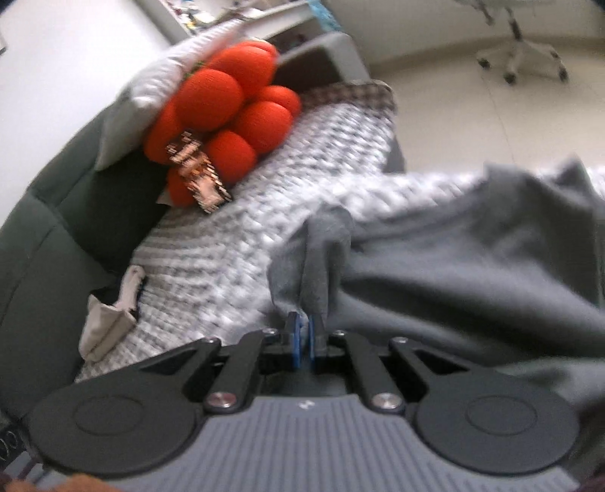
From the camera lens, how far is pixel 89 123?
2.171 ft

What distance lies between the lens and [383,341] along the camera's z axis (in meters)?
0.157

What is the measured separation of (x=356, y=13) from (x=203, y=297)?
2.166 metres

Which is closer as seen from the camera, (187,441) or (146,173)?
(187,441)

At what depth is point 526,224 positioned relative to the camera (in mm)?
146

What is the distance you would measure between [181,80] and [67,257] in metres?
0.535

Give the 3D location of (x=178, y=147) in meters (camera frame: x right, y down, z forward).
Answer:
(-0.236, -0.197, 0.464)

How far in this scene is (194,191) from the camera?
0.506m

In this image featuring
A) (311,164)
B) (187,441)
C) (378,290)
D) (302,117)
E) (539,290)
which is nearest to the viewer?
(187,441)

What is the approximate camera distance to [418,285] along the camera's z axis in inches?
6.40

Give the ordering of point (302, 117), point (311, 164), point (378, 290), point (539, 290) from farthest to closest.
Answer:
point (302, 117)
point (311, 164)
point (378, 290)
point (539, 290)

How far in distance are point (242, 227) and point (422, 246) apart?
0.271 metres

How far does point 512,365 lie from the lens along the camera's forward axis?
106mm

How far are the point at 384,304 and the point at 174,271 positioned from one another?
38.5 centimetres

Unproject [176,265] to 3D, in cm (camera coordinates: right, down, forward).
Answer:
(-22.2, 2.3, 45.2)

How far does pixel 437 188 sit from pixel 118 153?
0.716 meters

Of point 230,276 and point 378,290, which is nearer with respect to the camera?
point 378,290

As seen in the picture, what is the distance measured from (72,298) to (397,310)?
0.753 meters

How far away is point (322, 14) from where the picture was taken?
1.278 m

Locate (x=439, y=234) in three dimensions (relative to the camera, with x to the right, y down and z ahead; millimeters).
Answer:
(105, -14, 200)

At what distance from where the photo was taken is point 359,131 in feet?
1.696

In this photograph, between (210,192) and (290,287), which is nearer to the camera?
(290,287)

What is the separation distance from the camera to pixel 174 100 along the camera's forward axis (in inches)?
18.08
